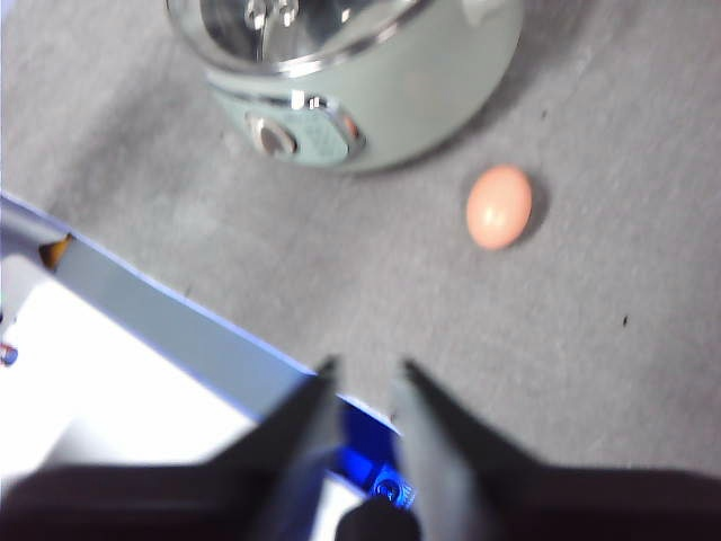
L/R offset from the jaws to the egg - Right 3.5 inches
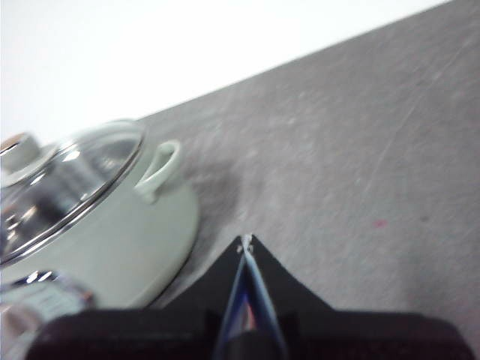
L/R offset from the jaws to the pot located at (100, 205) - Left 4.9 inches
